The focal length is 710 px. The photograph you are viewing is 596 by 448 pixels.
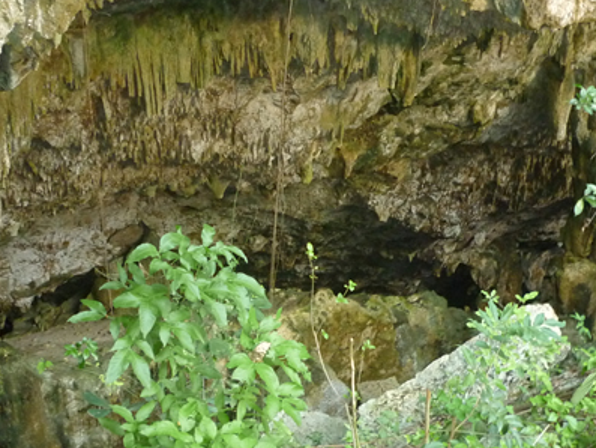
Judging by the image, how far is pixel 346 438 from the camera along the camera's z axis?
322cm

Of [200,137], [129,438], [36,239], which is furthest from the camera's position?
[36,239]

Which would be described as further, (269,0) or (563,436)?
(269,0)

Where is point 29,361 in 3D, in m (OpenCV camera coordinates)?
(-2.16, 1.11, 5.81)

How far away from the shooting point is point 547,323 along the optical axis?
2990 millimetres

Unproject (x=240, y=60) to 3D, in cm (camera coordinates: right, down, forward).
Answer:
(-42, -122, 527)

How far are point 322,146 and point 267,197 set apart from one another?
1097mm

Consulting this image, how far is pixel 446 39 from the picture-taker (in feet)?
18.2

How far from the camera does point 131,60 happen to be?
202 inches

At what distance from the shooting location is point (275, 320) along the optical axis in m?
2.20

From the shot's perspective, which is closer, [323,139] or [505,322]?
[505,322]

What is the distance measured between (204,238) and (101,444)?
431 centimetres

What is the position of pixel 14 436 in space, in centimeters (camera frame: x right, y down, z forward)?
(-219, 164, 559)

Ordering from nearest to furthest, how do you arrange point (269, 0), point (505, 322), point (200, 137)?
1. point (505, 322)
2. point (269, 0)
3. point (200, 137)

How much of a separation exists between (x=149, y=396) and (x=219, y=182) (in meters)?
5.08

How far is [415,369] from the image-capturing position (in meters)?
7.78

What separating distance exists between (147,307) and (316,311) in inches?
205

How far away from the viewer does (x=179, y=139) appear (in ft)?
20.9

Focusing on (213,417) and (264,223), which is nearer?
(213,417)

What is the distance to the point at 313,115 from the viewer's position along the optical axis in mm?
6474

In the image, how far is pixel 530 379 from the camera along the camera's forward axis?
10.6ft

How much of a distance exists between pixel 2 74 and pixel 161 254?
176 cm

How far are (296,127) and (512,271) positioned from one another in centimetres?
453
